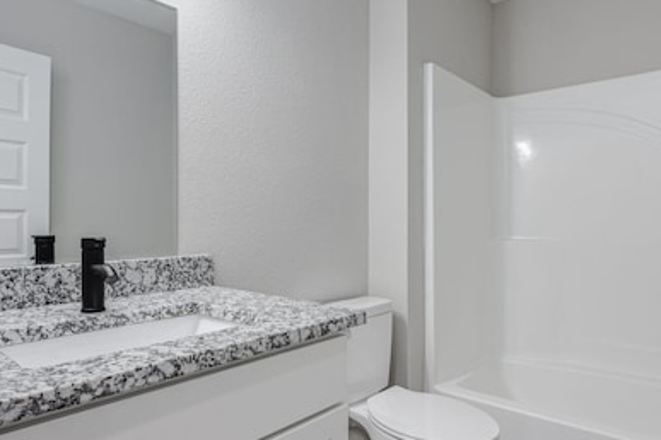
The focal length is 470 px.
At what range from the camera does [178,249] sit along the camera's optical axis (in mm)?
1469

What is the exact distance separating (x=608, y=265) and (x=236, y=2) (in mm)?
2070

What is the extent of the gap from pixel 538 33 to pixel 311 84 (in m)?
1.54

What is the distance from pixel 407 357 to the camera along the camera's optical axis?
6.79ft

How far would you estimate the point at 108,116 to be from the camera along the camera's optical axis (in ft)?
4.48

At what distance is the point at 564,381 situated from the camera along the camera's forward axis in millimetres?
2303

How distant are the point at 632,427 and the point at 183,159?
2277 mm

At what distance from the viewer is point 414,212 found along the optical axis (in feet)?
6.99

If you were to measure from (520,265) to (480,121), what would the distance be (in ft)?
2.74

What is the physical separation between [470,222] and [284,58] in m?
1.28

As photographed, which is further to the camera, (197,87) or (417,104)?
(417,104)

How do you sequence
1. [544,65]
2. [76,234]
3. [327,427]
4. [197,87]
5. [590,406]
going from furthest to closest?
[544,65] → [590,406] → [197,87] → [76,234] → [327,427]

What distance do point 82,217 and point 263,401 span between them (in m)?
0.74

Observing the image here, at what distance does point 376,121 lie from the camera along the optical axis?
2208 mm

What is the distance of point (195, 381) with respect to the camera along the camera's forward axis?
2.64ft

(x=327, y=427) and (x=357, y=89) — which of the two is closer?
(x=327, y=427)

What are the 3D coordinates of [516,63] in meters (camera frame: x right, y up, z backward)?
(1.11, 0.92, -2.74)

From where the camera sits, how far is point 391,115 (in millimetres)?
2150

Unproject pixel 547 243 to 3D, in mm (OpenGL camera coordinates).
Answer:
(1188, -128, -2467)

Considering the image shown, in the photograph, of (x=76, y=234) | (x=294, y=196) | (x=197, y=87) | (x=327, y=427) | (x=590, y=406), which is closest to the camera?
(x=327, y=427)

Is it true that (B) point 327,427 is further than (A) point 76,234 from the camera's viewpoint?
No

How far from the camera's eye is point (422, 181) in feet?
7.20

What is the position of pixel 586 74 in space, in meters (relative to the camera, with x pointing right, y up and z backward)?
(1.38, 0.78, -2.47)
